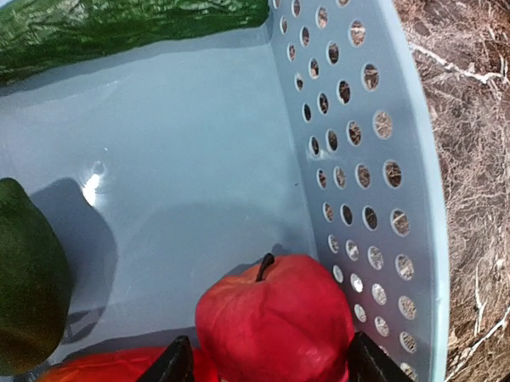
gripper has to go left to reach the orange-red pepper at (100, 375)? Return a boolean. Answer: true
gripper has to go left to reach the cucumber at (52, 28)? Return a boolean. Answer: true
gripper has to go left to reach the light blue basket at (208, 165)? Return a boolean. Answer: true
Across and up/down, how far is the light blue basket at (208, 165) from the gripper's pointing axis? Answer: 2.9 cm to the left / 4.5 cm up
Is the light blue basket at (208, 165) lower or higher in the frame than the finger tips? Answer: higher
